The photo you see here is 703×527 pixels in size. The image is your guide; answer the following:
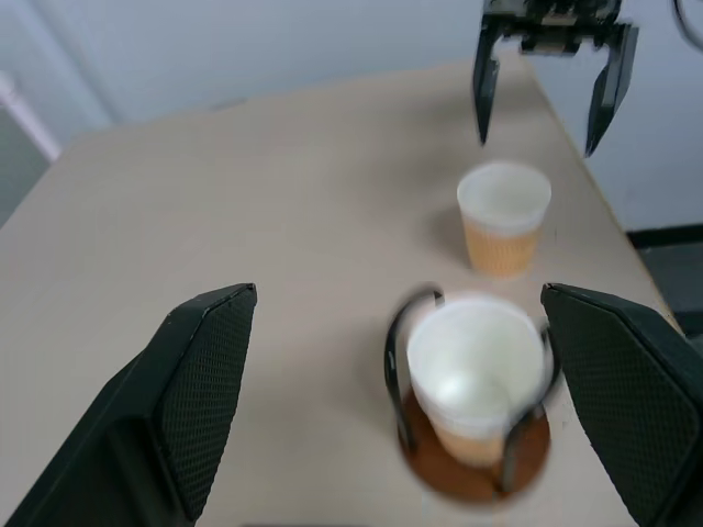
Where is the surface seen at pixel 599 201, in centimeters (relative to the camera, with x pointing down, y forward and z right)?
(-6.1, 41.7, 24.0)

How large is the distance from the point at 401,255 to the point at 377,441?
177 mm

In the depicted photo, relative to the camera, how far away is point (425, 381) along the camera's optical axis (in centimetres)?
26.8

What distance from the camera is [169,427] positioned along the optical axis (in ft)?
0.202

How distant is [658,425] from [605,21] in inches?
11.32

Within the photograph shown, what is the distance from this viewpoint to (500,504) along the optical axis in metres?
0.273

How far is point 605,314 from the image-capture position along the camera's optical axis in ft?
0.255

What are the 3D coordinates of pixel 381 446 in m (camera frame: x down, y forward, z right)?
(0.131, 0.310, 0.021)

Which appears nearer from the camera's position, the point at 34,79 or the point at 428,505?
the point at 428,505

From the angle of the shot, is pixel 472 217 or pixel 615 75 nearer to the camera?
pixel 615 75

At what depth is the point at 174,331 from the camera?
7.2 cm

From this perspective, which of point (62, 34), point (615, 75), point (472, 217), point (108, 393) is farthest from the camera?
point (62, 34)

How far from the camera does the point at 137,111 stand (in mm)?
873

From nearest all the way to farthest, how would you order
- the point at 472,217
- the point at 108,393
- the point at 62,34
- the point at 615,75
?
1. the point at 108,393
2. the point at 615,75
3. the point at 472,217
4. the point at 62,34

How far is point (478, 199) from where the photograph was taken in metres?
0.356

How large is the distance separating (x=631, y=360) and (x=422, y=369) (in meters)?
0.200

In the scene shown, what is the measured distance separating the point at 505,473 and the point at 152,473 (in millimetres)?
262

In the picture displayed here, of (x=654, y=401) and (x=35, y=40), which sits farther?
(x=35, y=40)

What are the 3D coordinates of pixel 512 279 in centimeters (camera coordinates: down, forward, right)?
(1.3, 38.1, 14.1)

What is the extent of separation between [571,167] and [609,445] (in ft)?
1.439

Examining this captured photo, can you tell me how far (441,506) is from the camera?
0.280 meters

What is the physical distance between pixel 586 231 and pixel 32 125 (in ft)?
3.222

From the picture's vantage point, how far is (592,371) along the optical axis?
0.083m
